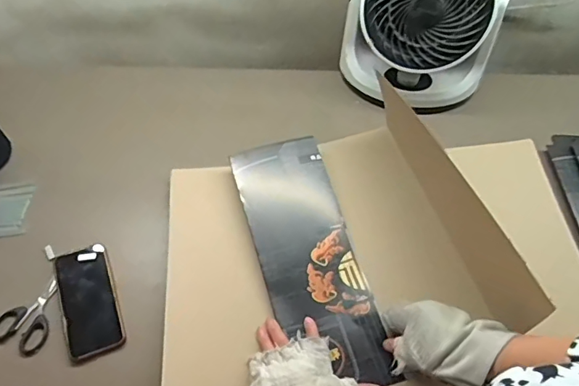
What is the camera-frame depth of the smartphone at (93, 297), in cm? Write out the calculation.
Edges: (76, 251), (99, 356)
True size across the view ≈ 15.4 cm
Apparent size = √((99 - 76)² + (356 - 251)²) = 107 px
Focal length ≈ 480 px
Distance = focal length · true size / apparent size = 480 · 15.4 / 107 = 69.1 cm
